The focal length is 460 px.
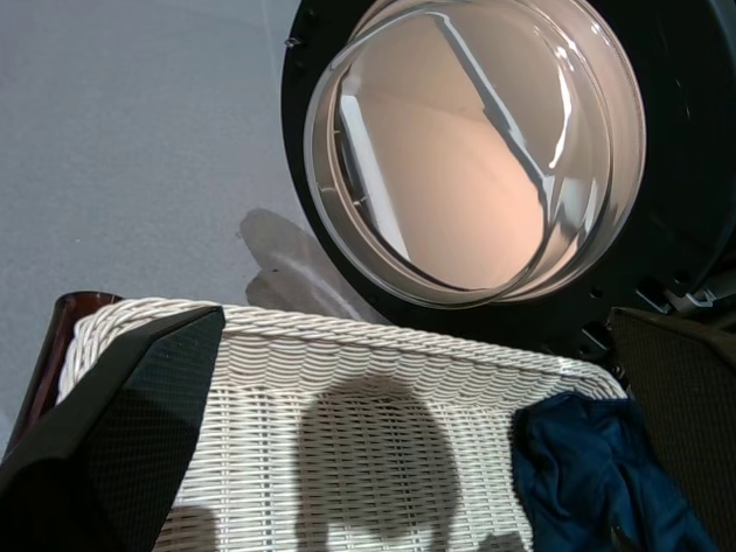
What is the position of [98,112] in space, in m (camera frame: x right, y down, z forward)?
(-0.509, -0.310, 0.860)

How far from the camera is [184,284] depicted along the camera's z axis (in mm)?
710

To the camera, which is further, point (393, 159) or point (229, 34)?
point (229, 34)

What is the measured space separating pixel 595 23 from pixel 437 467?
0.327 metres

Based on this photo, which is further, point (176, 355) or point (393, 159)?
point (393, 159)

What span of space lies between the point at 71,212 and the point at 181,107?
14.29 inches

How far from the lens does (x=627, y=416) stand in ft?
1.208

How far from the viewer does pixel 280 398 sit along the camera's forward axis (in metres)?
0.307

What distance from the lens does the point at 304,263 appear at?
0.846 m

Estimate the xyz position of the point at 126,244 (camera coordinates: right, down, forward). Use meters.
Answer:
(-0.379, -0.049, 0.716)

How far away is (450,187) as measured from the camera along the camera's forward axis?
38.6 cm

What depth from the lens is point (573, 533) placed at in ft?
1.110

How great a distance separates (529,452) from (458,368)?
0.330ft

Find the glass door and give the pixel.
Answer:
(474, 147)

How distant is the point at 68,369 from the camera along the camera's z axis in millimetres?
210

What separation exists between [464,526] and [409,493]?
0.164 feet

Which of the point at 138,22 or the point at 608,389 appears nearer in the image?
the point at 608,389

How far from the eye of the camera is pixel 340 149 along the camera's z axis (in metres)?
0.423
